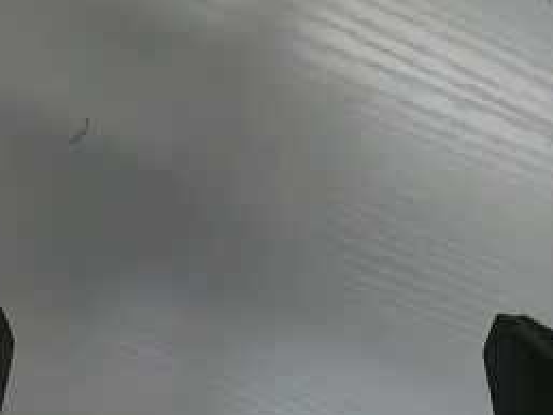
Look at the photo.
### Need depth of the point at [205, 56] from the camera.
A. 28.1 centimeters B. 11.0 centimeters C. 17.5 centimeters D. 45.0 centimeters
A.

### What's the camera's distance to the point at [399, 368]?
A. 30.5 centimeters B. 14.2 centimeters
A.

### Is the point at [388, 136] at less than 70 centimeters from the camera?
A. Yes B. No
A.

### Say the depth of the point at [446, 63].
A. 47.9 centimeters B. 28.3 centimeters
B.

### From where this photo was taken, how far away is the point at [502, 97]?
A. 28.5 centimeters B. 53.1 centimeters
A.

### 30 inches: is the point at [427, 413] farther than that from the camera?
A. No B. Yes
A.

